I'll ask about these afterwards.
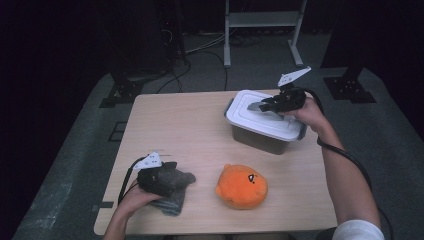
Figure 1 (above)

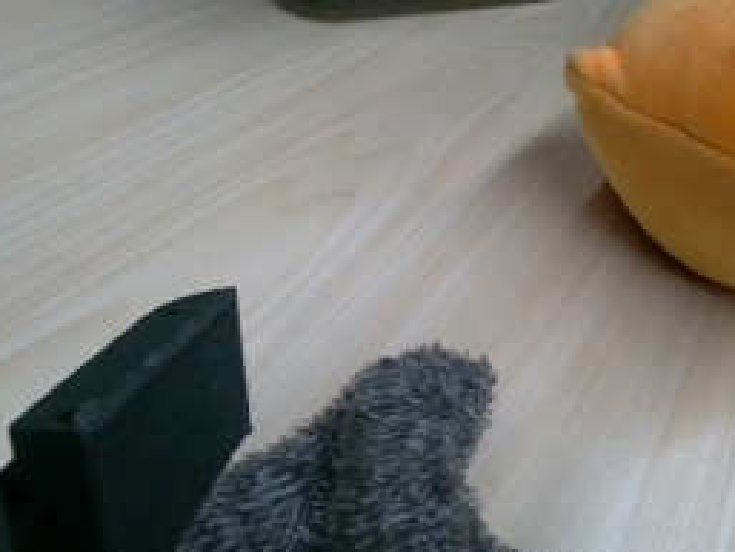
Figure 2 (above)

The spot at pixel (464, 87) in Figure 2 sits 28.6 cm from the camera.
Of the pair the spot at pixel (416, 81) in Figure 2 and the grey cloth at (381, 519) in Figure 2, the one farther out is the spot at pixel (416, 81) in Figure 2.
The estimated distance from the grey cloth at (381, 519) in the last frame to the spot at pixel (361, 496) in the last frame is 0.9 cm.
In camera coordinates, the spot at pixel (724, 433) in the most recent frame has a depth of 17.3 cm.
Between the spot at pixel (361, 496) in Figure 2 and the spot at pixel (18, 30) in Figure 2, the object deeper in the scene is the spot at pixel (18, 30) in Figure 2.
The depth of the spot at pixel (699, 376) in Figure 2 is 18.6 cm.
